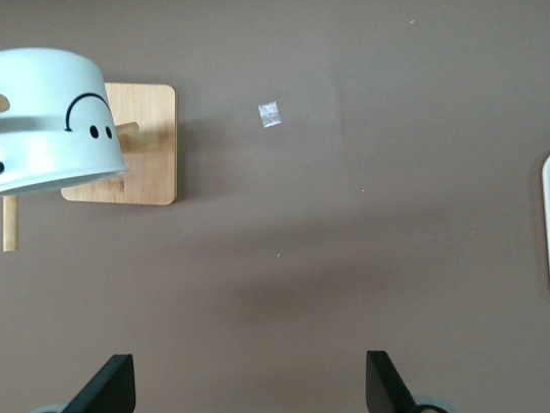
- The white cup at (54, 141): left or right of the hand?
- left
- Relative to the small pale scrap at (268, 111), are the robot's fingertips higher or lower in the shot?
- lower
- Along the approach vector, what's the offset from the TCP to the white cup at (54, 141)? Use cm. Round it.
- 10 centimeters
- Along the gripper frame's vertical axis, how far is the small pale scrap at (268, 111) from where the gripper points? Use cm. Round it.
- up by 17 centimeters
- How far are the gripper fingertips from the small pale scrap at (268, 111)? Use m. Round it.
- 0.41 meters
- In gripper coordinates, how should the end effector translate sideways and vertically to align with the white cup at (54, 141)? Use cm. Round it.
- left by 14 centimeters / up by 10 centimeters
